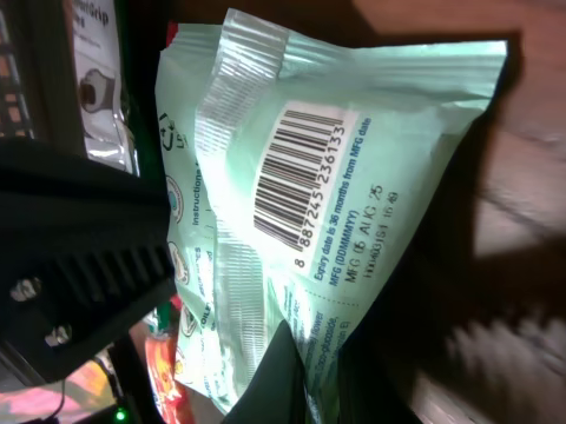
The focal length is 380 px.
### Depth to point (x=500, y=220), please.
About 6.1 cm.

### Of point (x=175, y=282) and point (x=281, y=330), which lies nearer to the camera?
Point (x=281, y=330).

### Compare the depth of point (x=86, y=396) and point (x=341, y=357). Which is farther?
Point (x=86, y=396).

